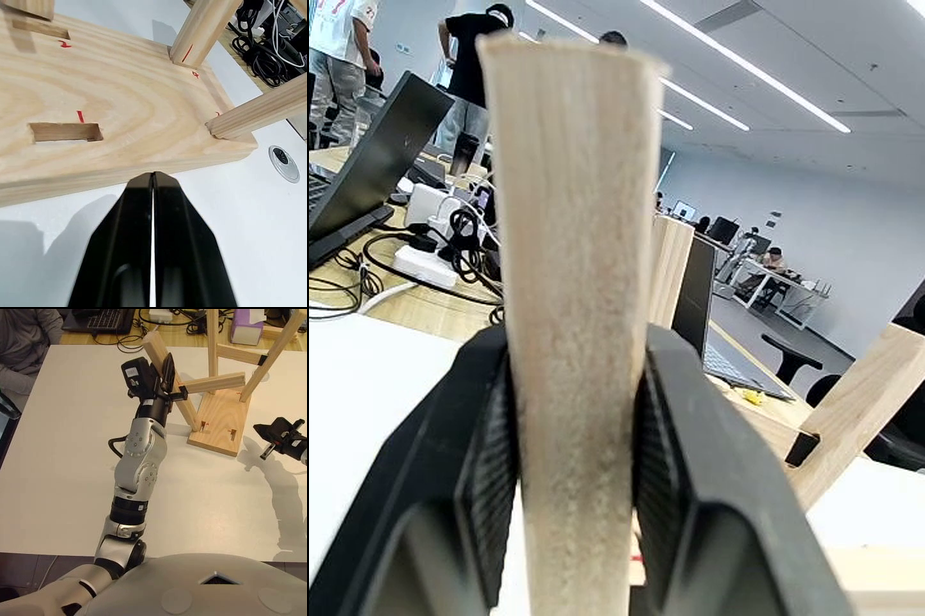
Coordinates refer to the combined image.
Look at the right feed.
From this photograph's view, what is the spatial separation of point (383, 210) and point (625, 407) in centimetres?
78.2

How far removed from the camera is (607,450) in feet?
0.24

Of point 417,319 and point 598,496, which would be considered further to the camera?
point 417,319

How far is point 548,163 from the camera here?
60 mm

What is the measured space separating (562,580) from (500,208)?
0.08 meters

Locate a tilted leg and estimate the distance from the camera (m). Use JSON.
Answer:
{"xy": [572, 191], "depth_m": 0.061}

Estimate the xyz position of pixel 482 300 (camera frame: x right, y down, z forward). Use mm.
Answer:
(-200, -11, 560)

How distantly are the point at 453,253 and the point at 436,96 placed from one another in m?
0.22

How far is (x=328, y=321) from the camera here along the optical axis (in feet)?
1.16

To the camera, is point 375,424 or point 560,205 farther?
point 375,424

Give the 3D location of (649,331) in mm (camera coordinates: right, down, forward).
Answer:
(7, 5, 82)

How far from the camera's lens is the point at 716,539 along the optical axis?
5.2 centimetres

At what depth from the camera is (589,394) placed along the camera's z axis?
0.07 meters

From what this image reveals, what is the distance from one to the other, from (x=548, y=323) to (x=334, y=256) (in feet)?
1.81

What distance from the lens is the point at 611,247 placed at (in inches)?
2.52

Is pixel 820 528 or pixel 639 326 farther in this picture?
pixel 820 528

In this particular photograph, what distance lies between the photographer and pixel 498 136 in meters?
0.06

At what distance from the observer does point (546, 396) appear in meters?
0.07
